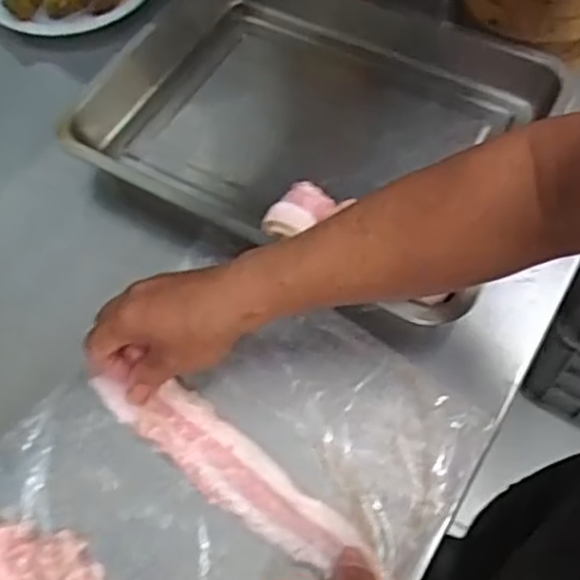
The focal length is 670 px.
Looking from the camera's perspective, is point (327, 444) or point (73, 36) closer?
point (327, 444)

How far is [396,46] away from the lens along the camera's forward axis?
62.3 centimetres

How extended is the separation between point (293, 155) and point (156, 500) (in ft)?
1.018

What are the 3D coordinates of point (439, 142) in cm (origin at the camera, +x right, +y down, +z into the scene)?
(13.8, -13.5, 60.5)

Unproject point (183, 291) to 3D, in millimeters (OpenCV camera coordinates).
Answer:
(-69, 1, 452)

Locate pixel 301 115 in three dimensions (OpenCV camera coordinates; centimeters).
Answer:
(1.1, -16.6, 63.1)

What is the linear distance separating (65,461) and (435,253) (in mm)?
302

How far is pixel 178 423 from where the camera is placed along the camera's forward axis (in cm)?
49.8

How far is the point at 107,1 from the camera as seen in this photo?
0.679 metres

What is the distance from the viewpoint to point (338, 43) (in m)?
0.648

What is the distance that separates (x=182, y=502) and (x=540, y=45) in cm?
48.9

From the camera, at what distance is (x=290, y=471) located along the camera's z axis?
0.484 metres

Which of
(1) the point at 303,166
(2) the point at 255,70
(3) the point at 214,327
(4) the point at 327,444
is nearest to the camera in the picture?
(3) the point at 214,327

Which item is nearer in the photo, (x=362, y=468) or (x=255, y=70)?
(x=362, y=468)

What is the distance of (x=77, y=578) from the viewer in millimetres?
456

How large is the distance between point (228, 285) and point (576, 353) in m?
0.831

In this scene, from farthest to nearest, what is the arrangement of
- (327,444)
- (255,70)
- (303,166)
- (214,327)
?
(255,70)
(303,166)
(327,444)
(214,327)

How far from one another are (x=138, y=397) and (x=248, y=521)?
0.391 ft

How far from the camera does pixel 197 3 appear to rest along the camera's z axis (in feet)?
2.181

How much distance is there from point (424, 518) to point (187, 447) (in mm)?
170

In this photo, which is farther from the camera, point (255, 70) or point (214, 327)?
point (255, 70)

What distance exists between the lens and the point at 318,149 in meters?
0.610

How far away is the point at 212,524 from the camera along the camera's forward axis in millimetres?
474
